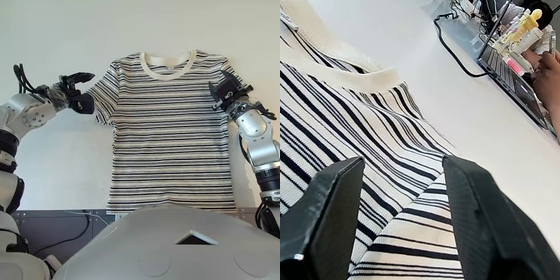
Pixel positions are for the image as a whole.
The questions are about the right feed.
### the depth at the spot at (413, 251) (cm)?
11.1

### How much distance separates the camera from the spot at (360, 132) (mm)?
142

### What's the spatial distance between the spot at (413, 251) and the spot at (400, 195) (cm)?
3.3

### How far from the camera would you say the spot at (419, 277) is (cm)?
10.6

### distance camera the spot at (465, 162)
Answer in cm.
8.5

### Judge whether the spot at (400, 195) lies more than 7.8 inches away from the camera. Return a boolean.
False

